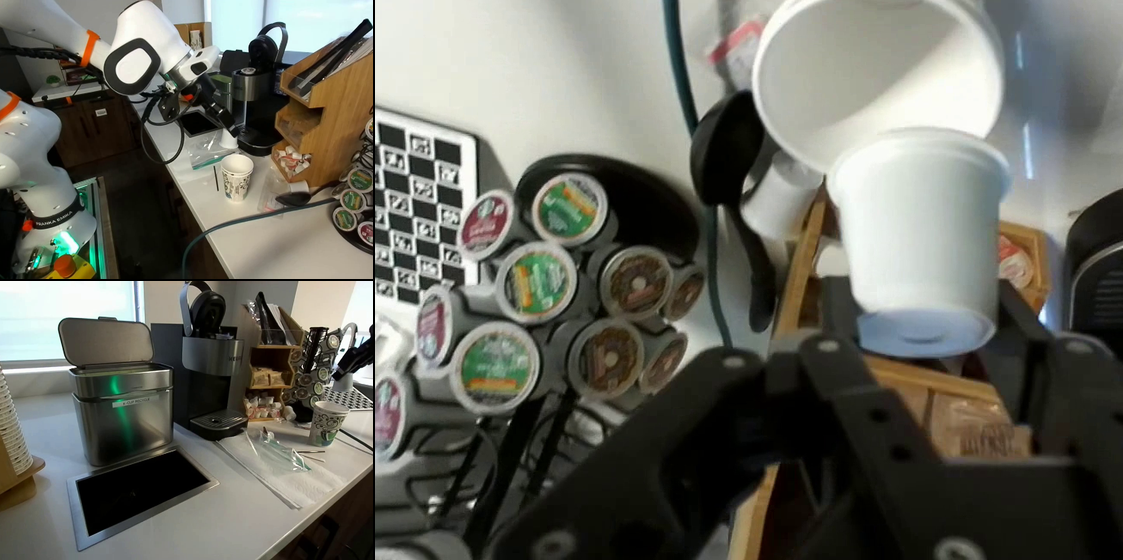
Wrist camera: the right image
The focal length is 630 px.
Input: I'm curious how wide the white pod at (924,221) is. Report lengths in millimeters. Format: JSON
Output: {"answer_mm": 39}
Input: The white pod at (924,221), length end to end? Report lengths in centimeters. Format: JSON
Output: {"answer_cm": 5.9}
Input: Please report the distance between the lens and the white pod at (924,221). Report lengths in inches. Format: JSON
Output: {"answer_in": 6.0}
